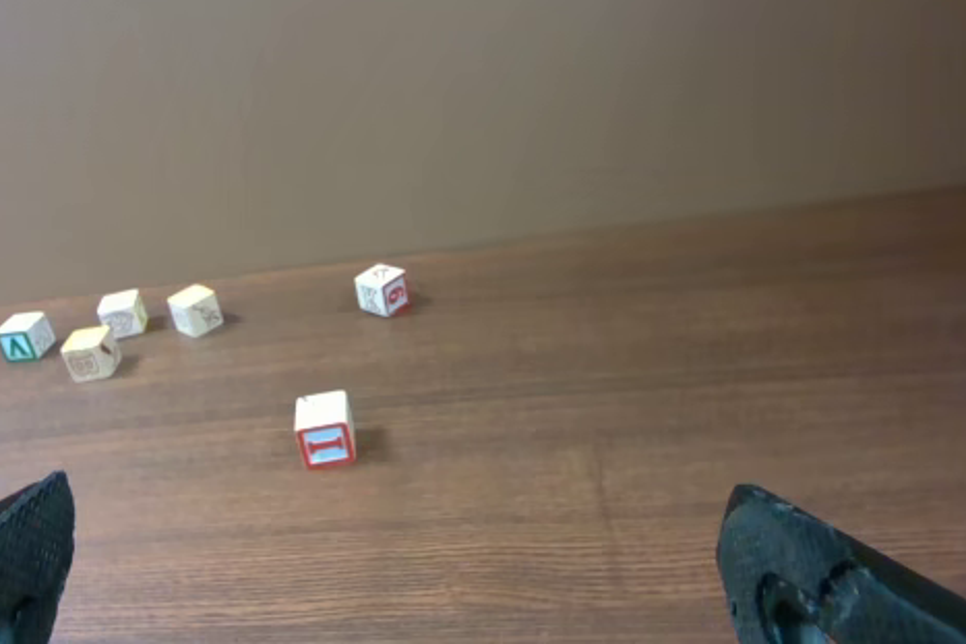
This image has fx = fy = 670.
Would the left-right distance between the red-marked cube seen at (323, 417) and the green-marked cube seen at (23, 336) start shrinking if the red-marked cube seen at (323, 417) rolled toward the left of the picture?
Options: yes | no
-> yes
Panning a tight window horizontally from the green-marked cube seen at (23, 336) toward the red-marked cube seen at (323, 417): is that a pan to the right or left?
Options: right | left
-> right
